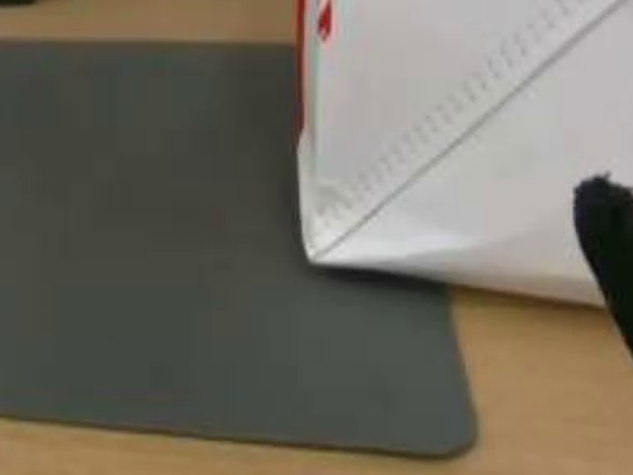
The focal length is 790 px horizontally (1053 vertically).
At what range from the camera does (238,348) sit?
0.29m

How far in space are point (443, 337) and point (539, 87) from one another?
74 millimetres

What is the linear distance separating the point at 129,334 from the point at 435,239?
0.380 feet

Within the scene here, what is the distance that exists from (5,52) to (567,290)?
0.44 m

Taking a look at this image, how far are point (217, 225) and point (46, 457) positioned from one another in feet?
0.46

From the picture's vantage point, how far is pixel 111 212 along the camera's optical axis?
1.204ft

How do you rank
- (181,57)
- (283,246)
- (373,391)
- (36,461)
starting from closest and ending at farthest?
(36,461) → (373,391) → (283,246) → (181,57)

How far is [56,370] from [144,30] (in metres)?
0.40

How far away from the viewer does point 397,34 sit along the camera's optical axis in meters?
0.28

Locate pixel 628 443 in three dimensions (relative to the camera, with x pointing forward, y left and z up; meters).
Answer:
(0.267, -0.094, -0.047)

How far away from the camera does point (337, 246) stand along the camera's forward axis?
31.2cm

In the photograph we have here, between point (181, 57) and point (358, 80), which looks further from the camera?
point (181, 57)

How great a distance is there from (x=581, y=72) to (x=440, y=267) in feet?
0.23

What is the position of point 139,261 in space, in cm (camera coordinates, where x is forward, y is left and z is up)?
(33.2, 7.6, -0.8)

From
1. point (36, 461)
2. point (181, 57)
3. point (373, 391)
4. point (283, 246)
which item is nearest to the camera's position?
point (36, 461)

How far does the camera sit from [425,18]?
0.28 metres

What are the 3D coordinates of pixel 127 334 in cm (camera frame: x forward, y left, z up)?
(29.0, 7.1, -2.7)

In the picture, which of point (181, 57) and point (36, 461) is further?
point (181, 57)

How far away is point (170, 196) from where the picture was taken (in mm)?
382

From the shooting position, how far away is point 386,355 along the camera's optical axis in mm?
289

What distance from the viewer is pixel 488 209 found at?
0.30m

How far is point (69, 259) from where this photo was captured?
33.1cm
